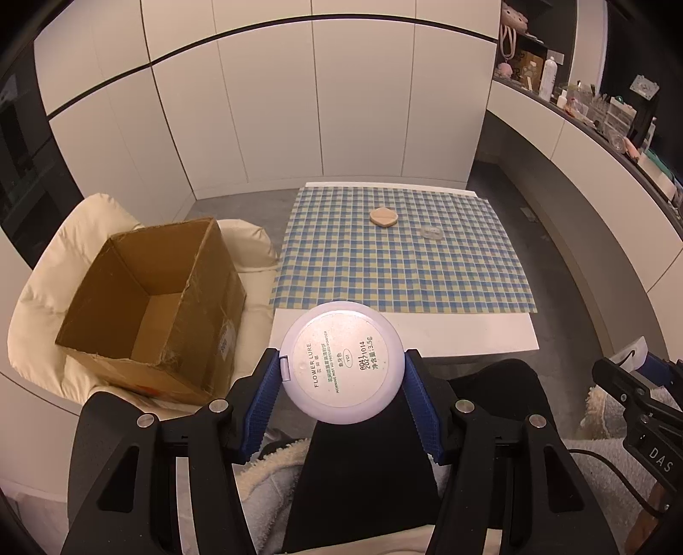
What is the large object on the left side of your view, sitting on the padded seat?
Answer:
It is an open, empty brown box.
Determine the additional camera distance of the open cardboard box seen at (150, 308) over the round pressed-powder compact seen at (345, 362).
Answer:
roughly 17.4 inches
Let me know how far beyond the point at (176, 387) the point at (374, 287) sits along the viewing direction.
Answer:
roughly 8.3 inches
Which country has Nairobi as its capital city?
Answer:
Kenya
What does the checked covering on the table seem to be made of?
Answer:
It seems to be made of fabric.
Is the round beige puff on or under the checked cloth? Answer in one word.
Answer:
On
